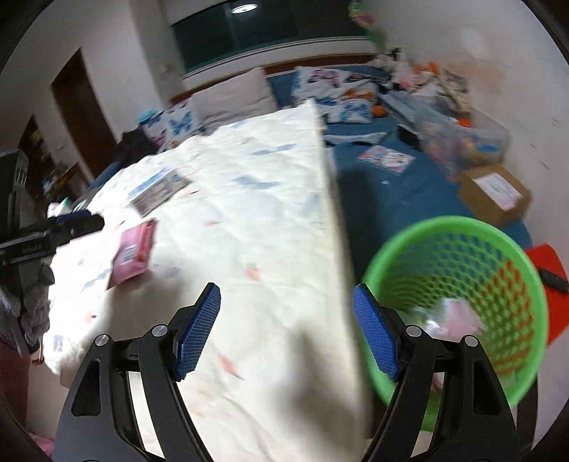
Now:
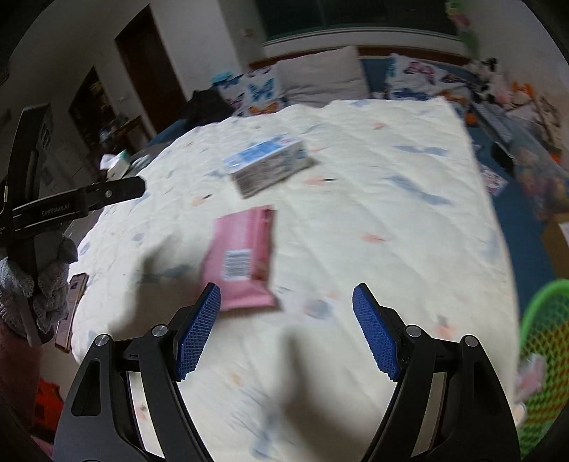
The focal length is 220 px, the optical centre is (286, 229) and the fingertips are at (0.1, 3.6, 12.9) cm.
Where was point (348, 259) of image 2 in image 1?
[195, 239]
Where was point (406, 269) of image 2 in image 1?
[230, 237]
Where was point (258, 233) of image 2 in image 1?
[142, 235]
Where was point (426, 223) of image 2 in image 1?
[252, 203]
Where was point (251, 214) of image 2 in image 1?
[140, 225]
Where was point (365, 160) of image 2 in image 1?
[223, 171]
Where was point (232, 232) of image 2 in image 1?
[127, 238]
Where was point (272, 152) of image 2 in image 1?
[155, 181]
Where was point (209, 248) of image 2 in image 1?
[116, 251]
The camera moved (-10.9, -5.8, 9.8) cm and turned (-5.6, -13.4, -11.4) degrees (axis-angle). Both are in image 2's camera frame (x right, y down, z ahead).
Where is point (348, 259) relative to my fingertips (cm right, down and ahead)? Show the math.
Same point in image 1: (195, 239)
Lens distortion: too large to triangulate
Depth by eye ≈ 19.1 cm
Right of the camera ≈ 5.6 cm
Down from the camera ≈ 2.7 cm
Offset = (right, down, depth) - fingertips = (5.6, 2.7, 19.1) - (0.1, 3.6, 12.9) = (5.5, -0.9, 6.2) cm
Between the fingers? no
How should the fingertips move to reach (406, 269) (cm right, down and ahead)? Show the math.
Same point in image 1: (230, 237)
Lens distortion: too large to triangulate
Depth by eye ≈ 16.7 cm
Right of the camera ≈ 10.3 cm
Down from the camera ≈ 3.5 cm
Offset = (right, down, depth) - fingertips = (10.3, 3.5, 16.7) - (0.1, 3.6, 12.9) = (10.2, -0.1, 3.8) cm
Between the fingers? no
